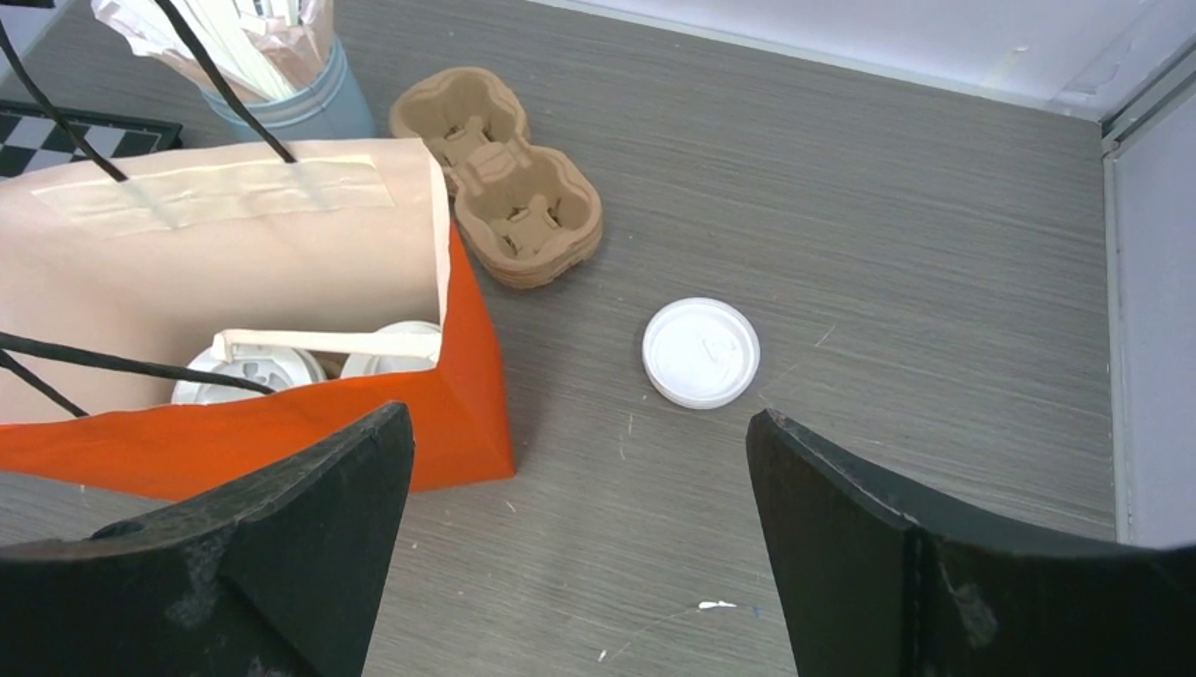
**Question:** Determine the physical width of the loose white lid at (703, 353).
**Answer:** 0.095 m

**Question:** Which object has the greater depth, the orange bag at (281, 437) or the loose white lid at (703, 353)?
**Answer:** the loose white lid

